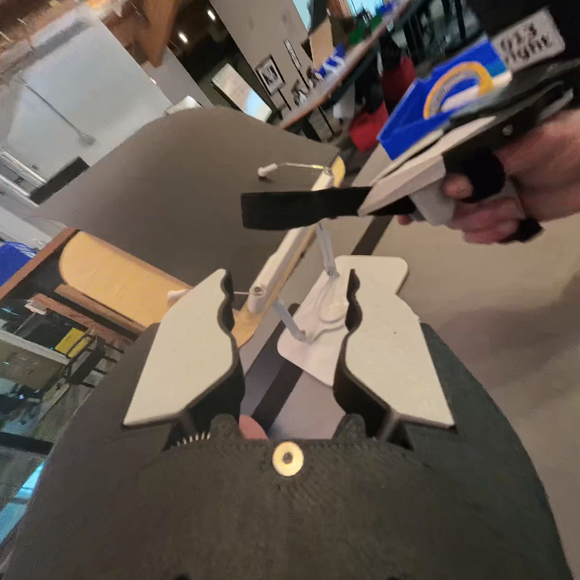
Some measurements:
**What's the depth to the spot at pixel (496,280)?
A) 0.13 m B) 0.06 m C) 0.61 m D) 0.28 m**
D)

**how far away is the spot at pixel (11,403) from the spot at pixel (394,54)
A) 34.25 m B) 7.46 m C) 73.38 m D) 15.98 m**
B)

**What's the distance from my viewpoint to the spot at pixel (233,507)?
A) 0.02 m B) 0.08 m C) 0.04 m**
C)

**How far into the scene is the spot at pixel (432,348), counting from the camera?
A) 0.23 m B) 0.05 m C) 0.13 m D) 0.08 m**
D)

